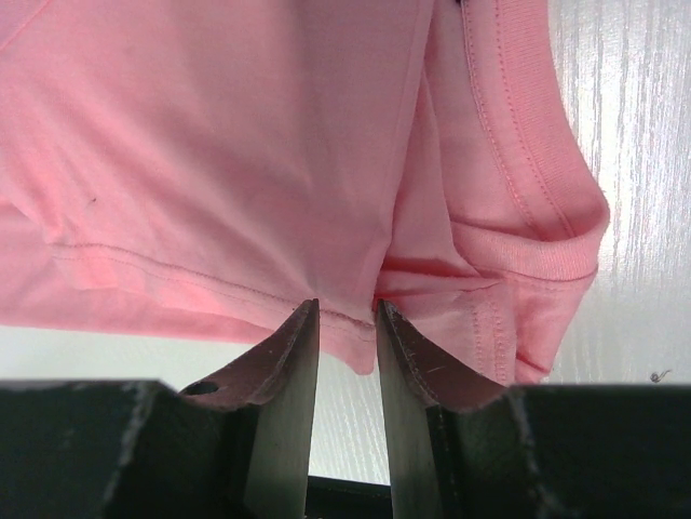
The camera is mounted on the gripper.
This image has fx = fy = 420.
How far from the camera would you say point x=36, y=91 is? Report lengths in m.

Around 0.168 m.

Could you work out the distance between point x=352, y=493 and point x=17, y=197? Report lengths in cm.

Around 23.0 cm.

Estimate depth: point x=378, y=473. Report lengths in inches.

Around 8.7 in.

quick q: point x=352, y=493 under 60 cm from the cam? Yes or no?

Yes.

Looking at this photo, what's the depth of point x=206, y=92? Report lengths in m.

Around 0.151 m.

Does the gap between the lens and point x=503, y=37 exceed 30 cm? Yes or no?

No.

